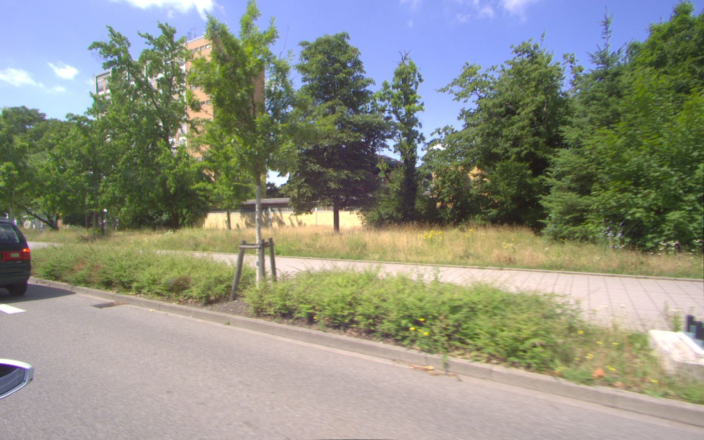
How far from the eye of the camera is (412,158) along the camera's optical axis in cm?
2323

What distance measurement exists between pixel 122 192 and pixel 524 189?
2694 centimetres

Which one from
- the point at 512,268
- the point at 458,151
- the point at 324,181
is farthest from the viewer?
the point at 458,151

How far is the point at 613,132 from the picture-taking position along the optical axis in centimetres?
1206

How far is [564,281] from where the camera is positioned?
7.92m

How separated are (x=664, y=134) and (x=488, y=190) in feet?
30.4

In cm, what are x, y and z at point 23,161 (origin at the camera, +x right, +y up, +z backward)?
(-1301, 248, -1425)

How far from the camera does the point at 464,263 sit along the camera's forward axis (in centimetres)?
1054

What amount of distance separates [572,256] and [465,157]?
12530 millimetres

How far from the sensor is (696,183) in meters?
9.75

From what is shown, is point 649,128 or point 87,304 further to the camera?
point 649,128

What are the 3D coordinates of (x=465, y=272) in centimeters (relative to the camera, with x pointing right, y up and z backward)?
(295, -115, -939)

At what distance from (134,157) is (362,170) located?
1878cm

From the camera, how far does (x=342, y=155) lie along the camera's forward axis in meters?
20.6

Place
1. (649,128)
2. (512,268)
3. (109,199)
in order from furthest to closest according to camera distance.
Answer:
(109,199)
(649,128)
(512,268)

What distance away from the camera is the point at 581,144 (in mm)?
12884

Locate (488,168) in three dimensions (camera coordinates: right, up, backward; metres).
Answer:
(7.77, 3.21, -20.58)

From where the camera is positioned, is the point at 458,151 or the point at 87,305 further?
the point at 458,151

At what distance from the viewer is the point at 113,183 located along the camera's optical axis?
26.8m

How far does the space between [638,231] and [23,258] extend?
53.3ft

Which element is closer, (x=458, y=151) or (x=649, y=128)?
(x=649, y=128)

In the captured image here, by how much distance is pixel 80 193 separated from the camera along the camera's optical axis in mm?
26486

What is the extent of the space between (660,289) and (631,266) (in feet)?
5.73
